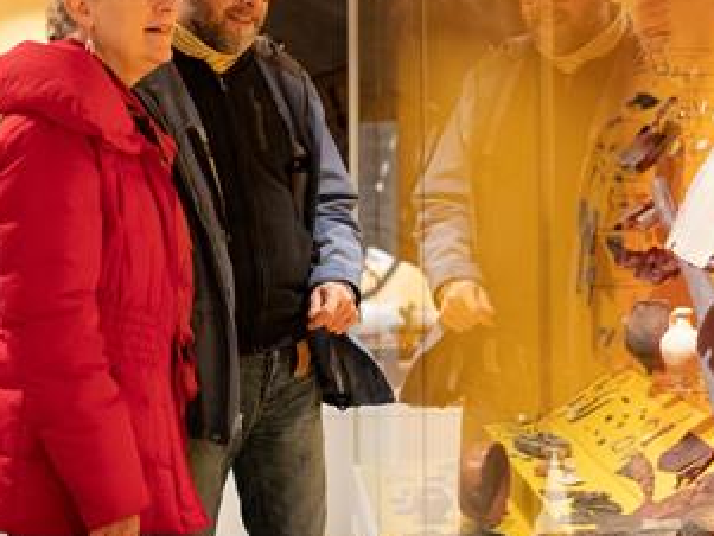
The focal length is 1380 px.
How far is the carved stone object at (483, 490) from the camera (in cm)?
160.6
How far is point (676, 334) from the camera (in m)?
1.237
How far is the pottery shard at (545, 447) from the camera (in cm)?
139.2
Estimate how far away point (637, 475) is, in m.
1.271
